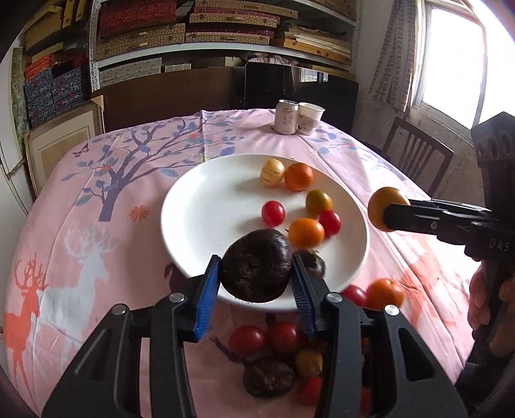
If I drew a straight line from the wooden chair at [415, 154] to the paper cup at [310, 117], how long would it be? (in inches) ~25.6 inches
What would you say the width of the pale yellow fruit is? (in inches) ~1.4 inches
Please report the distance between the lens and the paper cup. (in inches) ~19.0 inches
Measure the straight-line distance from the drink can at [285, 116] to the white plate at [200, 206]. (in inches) ~14.3 inches
